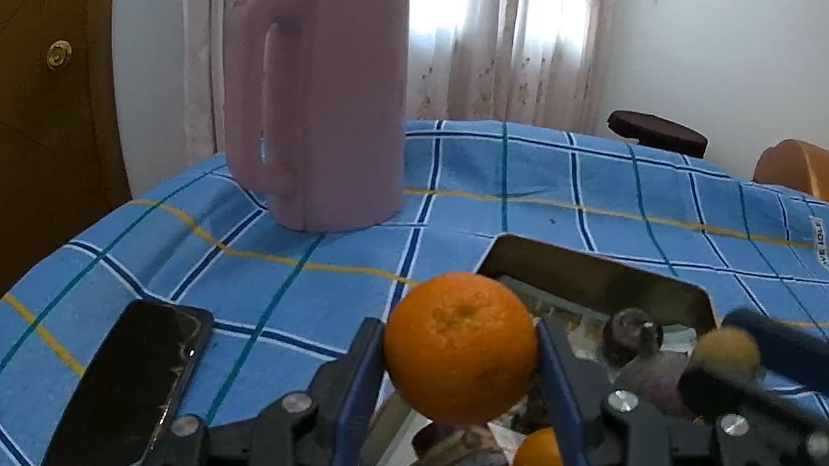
| the orange at pixel 458,346/the tall pink jug at pixel 320,87 farther from lens | tall pink jug |
| gripper opening for the orange at pixel 458,346 (inches) | 1.7 |
